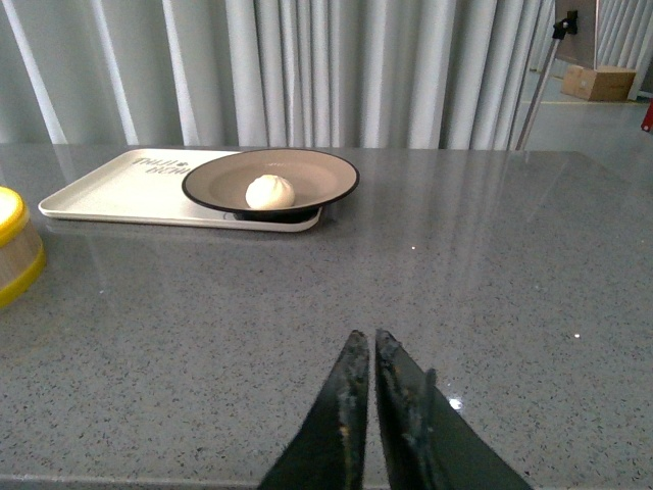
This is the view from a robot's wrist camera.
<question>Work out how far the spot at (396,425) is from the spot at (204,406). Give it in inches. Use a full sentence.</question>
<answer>The distance of the spot at (396,425) from the spot at (204,406) is about 9.4 inches.</answer>
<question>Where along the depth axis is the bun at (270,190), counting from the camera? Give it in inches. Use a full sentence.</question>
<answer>Seen from the camera, the bun at (270,190) lies at a depth of 18.4 inches.</answer>
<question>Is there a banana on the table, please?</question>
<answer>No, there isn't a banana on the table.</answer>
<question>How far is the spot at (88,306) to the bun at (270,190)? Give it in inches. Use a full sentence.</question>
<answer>The distance separating the spot at (88,306) and the bun at (270,190) is roughly 8.6 inches.</answer>
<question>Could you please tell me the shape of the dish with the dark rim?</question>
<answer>Round, with a raised edge</answer>
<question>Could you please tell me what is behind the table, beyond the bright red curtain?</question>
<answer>The curtain is actually pale grey or white rather than bright red, and what lies behind it can't be seen.</answer>
